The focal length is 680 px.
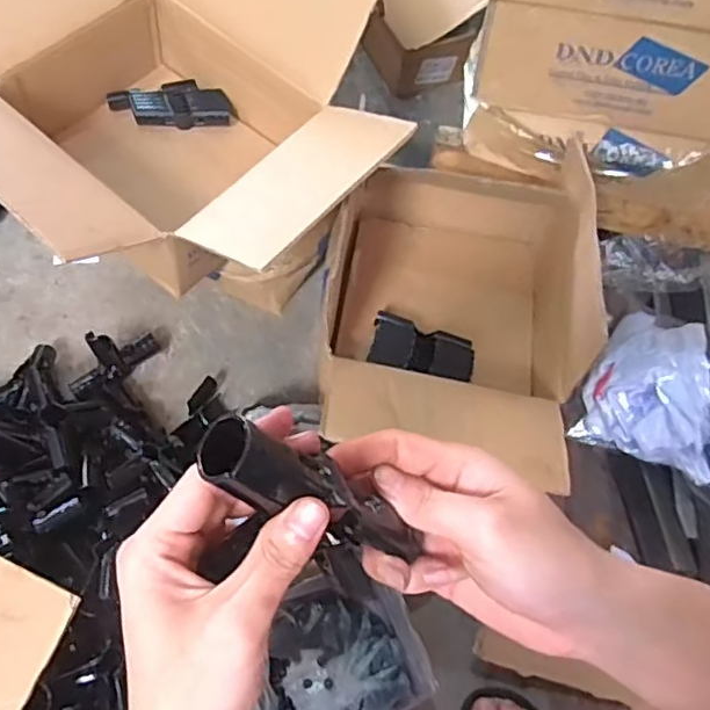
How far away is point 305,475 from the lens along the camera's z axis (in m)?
0.29

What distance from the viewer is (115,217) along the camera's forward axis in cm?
69.9

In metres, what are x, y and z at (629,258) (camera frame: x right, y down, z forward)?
(0.354, -0.129, 0.938)

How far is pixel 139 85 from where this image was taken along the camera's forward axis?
3.149ft

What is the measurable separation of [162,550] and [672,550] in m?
0.74

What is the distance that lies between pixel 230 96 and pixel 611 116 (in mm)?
497

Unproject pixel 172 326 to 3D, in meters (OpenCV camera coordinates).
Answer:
(-0.266, -0.042, 0.952)

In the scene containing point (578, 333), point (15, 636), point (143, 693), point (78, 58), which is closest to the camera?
point (143, 693)

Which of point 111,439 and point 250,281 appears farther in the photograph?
point 250,281

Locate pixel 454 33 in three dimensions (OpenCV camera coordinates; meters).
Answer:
(0.151, -0.515, 1.107)

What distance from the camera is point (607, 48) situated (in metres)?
0.74

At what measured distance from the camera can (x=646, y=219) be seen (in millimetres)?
990

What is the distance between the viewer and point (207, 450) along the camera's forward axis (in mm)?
280

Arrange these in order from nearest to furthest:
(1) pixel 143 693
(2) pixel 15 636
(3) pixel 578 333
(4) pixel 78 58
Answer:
(1) pixel 143 693, (2) pixel 15 636, (3) pixel 578 333, (4) pixel 78 58

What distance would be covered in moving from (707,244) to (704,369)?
0.24m

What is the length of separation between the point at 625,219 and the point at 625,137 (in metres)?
0.18

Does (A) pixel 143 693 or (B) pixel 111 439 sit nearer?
(A) pixel 143 693

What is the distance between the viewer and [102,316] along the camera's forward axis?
94.9cm

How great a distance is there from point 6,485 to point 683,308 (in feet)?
2.97

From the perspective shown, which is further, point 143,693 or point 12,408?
point 12,408

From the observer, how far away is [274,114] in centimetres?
92.4

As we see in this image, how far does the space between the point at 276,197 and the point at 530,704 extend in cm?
61.7

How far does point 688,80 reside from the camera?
2.475 ft
